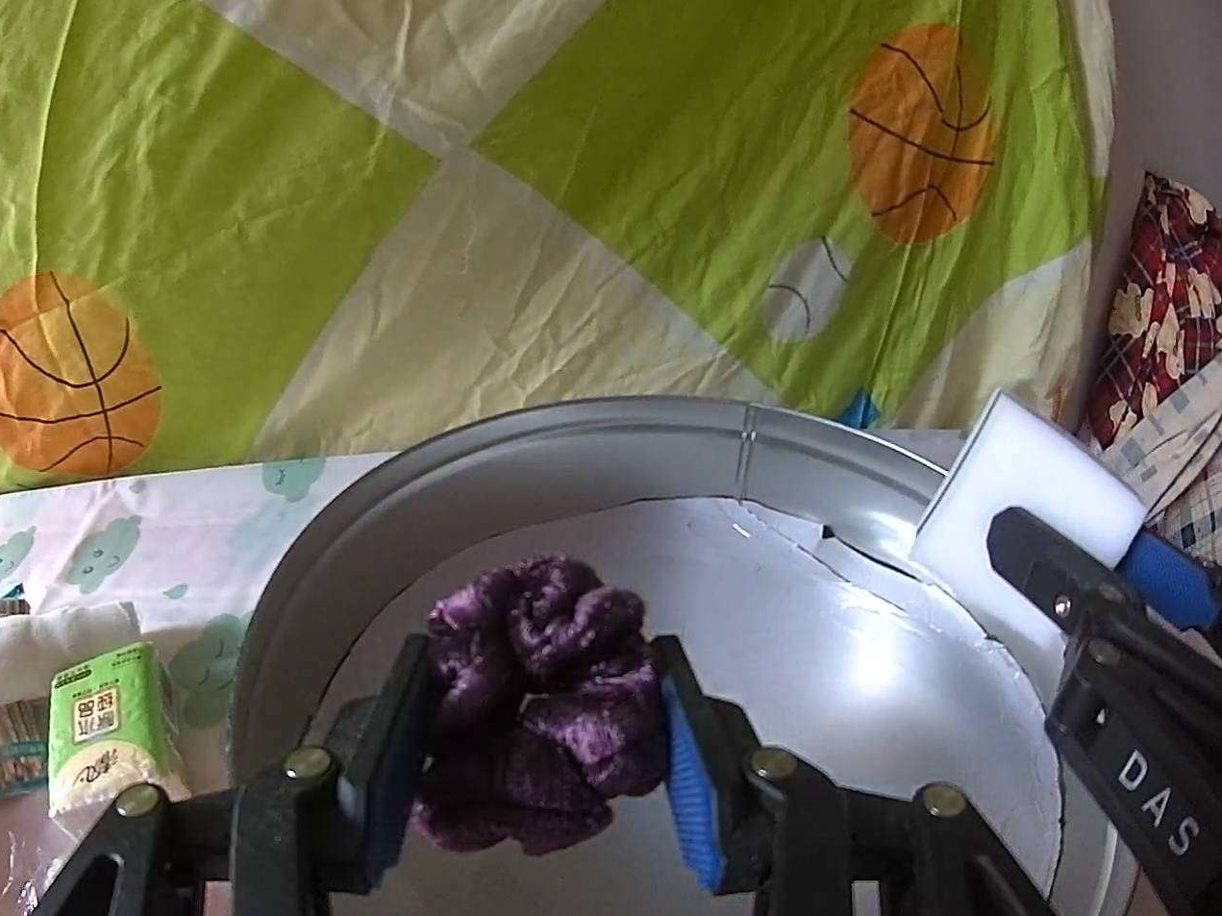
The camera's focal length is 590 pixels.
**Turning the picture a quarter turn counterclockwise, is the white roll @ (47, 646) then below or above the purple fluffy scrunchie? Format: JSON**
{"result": "below"}

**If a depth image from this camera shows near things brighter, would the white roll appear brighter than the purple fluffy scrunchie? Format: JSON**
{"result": "no"}

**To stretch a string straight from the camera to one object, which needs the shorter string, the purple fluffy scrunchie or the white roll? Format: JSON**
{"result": "the purple fluffy scrunchie"}

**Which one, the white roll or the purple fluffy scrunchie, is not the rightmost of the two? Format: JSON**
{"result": "the white roll"}

